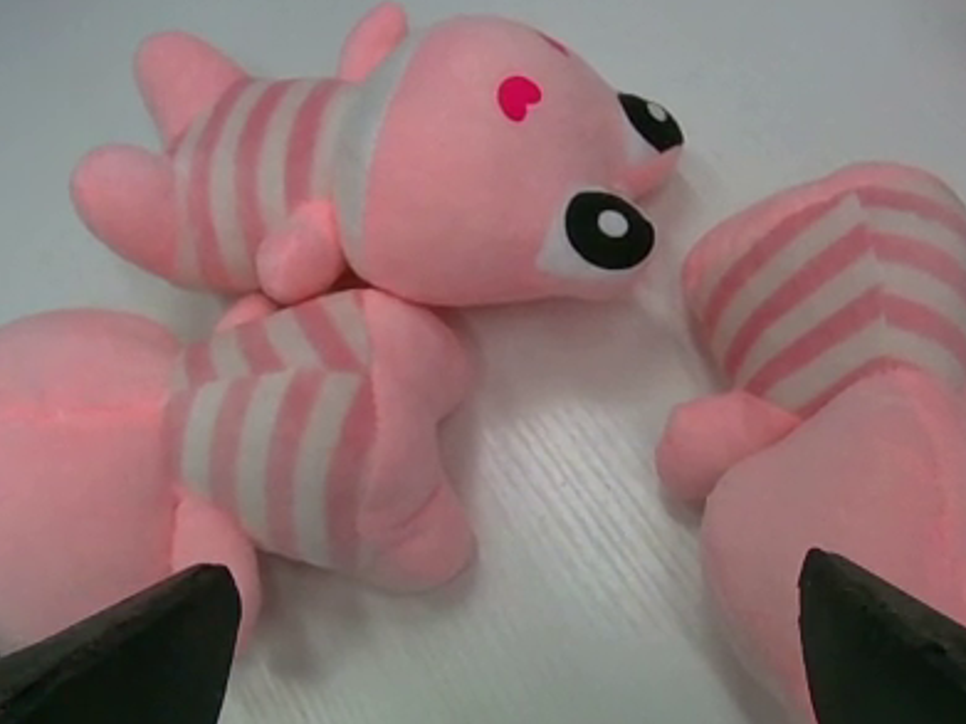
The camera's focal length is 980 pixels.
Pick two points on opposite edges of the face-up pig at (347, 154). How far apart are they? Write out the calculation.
Physical size ≈ 19.6 cm
Endpoints: (100, 150), (676, 160)
Size in pixels = √((676 − 100)² + (160 − 150)²) = 576 px
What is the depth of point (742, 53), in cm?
39.6
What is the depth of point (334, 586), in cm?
33.9
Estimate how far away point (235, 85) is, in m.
0.353
